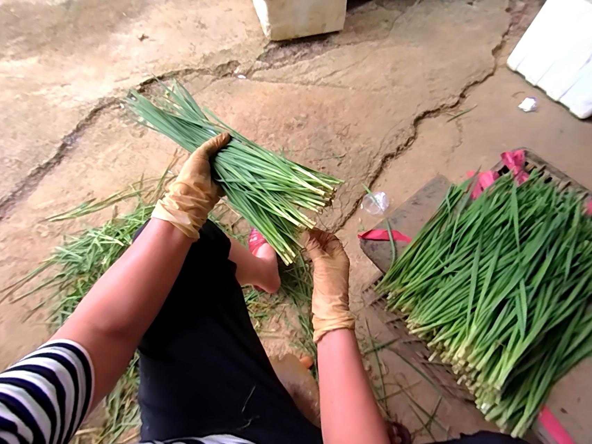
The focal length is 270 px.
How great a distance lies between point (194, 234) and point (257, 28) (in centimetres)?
121.8

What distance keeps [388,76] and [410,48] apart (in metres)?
0.19

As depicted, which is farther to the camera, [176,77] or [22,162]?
[176,77]

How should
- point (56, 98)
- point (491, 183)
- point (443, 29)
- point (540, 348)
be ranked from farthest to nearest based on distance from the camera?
1. point (443, 29)
2. point (56, 98)
3. point (491, 183)
4. point (540, 348)

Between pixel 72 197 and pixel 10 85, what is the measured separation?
645mm

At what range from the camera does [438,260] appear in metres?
0.47

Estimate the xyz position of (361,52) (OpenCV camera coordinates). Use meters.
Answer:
(0.265, -0.692, 1.101)

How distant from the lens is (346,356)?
1.069ft

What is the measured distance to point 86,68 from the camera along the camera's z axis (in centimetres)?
111.5

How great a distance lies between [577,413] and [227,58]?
1.40 metres

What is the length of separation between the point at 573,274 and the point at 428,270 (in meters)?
0.23

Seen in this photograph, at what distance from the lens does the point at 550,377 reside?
409 millimetres

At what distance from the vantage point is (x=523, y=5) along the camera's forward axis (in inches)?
50.38

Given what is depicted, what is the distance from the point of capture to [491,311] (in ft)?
1.24

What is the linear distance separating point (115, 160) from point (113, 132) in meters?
0.13

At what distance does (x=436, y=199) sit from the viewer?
1.851ft

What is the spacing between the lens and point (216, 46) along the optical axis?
1.16 m

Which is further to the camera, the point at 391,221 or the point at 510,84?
the point at 510,84

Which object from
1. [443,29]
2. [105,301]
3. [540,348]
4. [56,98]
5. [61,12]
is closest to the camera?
[105,301]

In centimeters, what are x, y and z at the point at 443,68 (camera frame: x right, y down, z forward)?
(59.2, -61.7, 108.3)

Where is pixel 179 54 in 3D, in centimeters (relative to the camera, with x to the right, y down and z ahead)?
(-49.8, -71.4, 114.8)

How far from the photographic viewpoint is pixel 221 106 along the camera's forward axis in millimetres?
999

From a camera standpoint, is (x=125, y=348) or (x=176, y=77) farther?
(x=176, y=77)
